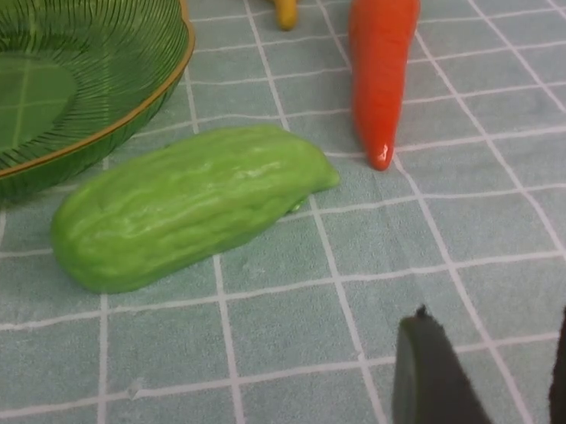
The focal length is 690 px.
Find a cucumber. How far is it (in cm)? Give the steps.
Pixel: (174, 208)
Edge pixels: (56, 257), (315, 147)
Size in the image = √((315 - 56)² + (257 - 147)²) = 281 px
Real size ≈ 11.7 cm
Distance from the camera = focal length · real size / size in the image = 690 · 11.7 / 281 = 28.7 cm
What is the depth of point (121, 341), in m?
0.268
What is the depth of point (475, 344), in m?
0.257
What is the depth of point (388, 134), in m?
0.336
